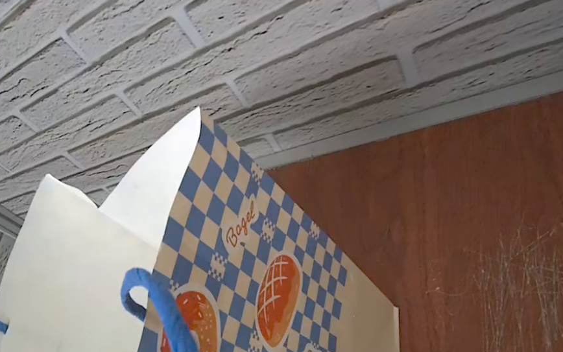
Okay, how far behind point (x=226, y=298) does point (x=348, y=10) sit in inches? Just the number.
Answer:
10
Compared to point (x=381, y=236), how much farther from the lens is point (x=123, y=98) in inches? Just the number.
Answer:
4
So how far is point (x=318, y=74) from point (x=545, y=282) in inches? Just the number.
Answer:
11
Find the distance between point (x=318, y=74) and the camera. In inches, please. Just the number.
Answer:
20
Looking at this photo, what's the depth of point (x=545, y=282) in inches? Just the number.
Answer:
15
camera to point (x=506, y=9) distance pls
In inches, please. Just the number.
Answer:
17
